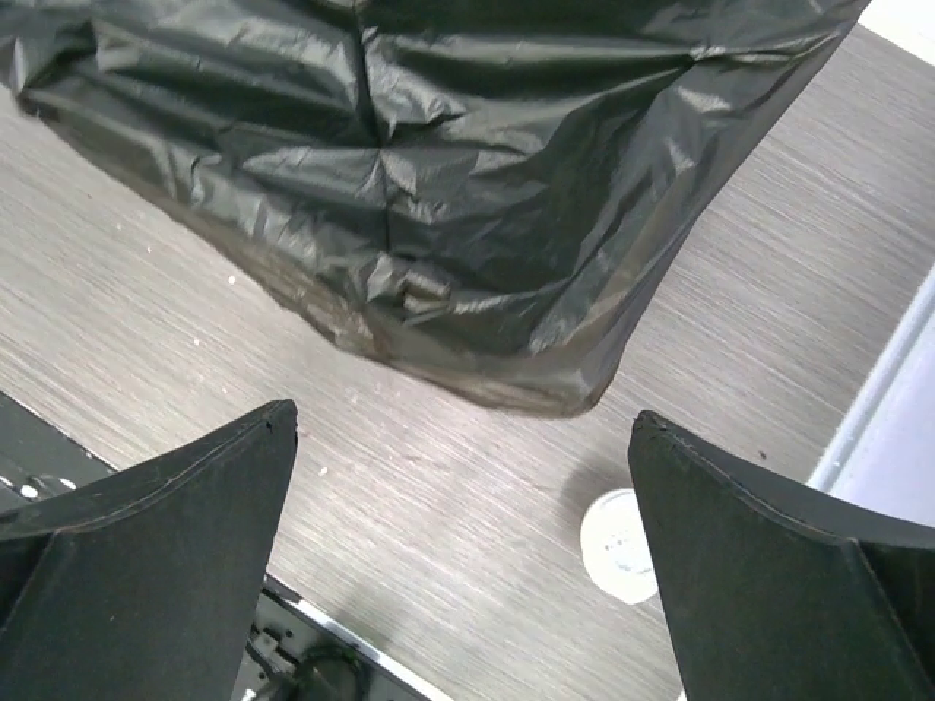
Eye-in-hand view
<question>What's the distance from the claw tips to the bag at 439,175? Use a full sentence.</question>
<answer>The gap between the jaw tips and the bag at 439,175 is about 3.2 in.</answer>
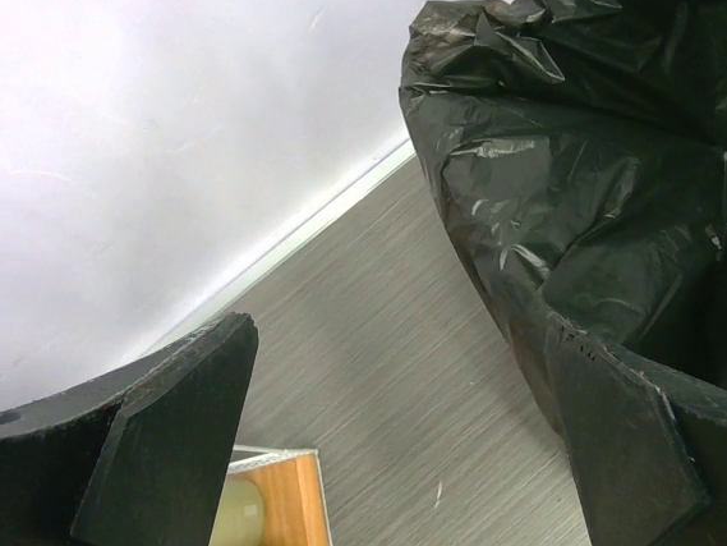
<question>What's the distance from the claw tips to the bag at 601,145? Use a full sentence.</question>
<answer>The gap between the jaw tips and the bag at 601,145 is about 5.9 in.</answer>
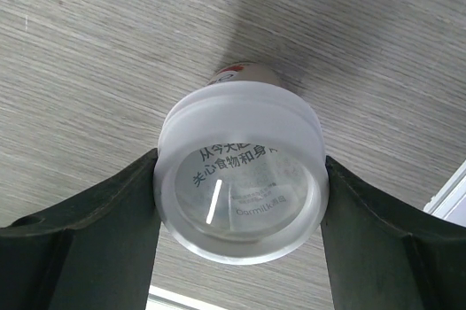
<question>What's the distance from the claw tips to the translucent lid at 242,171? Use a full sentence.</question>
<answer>The gap between the jaw tips and the translucent lid at 242,171 is about 0.9 in.</answer>
